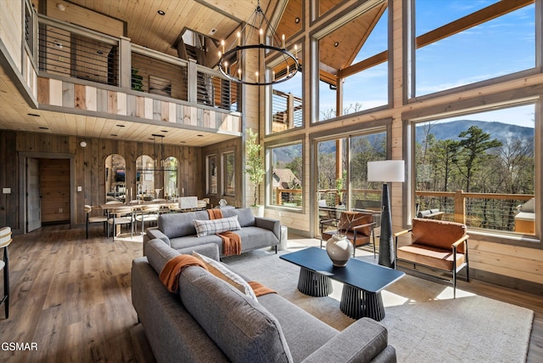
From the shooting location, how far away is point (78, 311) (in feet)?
8.25

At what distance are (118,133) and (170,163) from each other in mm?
2275

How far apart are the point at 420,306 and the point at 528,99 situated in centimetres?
279

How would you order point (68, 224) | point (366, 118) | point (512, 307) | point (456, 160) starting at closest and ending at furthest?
point (512, 307)
point (456, 160)
point (366, 118)
point (68, 224)

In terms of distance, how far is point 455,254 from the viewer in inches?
108

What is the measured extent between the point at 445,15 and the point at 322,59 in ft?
8.05

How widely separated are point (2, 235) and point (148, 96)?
3.57 m

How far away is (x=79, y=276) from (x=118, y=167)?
15.7 feet

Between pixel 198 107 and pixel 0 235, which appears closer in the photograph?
pixel 0 235

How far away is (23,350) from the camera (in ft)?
6.39

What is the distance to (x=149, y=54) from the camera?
5074 mm

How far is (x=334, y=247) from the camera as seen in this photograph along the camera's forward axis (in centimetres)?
256

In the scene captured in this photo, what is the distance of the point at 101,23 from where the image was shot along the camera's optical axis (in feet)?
20.2

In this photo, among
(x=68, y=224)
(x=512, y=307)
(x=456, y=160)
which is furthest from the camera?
(x=68, y=224)

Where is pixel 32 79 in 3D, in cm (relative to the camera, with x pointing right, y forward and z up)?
(-348, 360, 148)

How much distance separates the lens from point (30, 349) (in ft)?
6.42

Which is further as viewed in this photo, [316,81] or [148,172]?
[148,172]

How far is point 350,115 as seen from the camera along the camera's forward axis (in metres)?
4.84

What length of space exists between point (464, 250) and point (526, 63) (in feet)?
8.05

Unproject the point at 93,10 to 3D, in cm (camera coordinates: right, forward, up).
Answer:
(-434, 603, 416)

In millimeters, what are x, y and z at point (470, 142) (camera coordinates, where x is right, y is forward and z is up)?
(2869, 3564, 563)

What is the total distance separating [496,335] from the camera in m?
2.13

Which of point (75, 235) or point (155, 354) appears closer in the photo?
point (155, 354)
